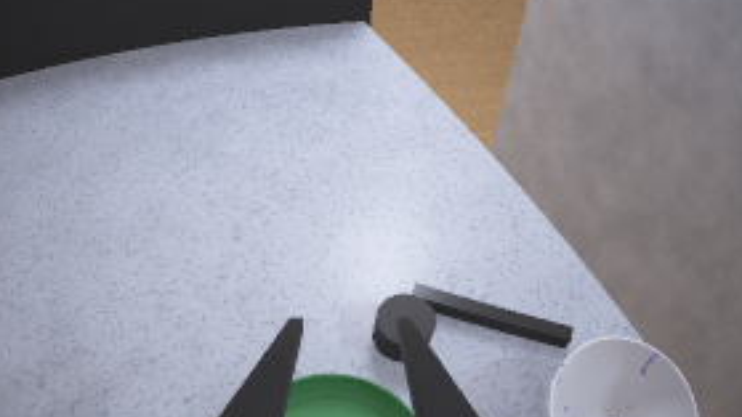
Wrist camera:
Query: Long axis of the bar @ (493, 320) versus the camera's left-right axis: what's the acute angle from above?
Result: 19°
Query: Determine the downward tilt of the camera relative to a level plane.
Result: 44°
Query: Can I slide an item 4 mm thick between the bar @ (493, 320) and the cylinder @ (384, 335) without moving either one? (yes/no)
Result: Yes
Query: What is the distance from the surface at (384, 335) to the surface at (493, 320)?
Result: 77 mm
